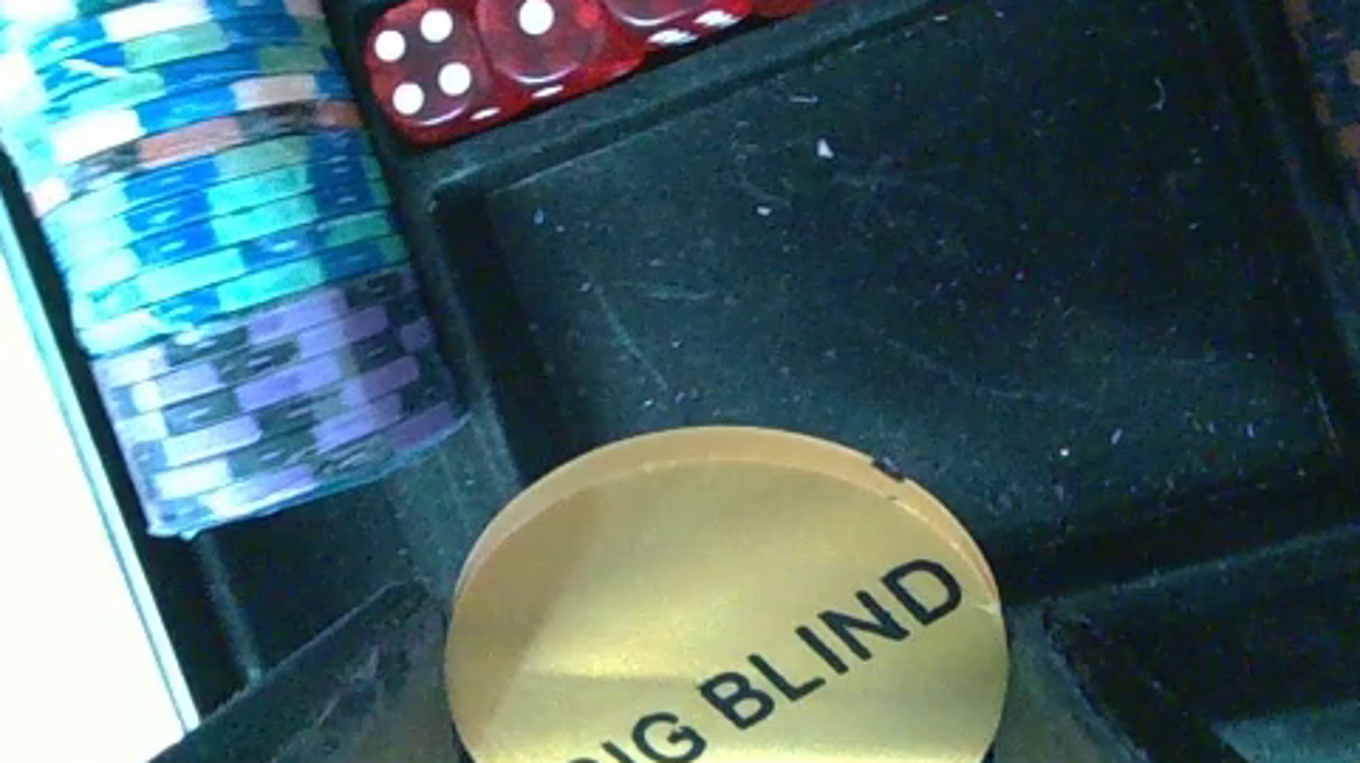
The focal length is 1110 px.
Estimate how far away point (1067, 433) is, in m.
0.135
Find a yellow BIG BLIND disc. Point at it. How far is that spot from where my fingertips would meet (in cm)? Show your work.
Where the fingertips would meet: pixel (740, 640), depth ≈ 9.6 cm
Yellow BIG BLIND disc: pixel (728, 637), depth ≈ 8.8 cm
Ahead = object depth - fingertip depth = 8.8 - 9.6 = -0.8 cm
Right of the fingertips ≈ -0.1 cm
Down from the fingertips ≈ -0.3 cm
Total distance = sqrt(ahead^2 + right^2 + down^2) = sqrt((-0.8)^2 + (-0.1)^2 + (-0.3)^2) = 0.9 cm
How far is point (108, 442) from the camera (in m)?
0.143
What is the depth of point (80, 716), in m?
0.191
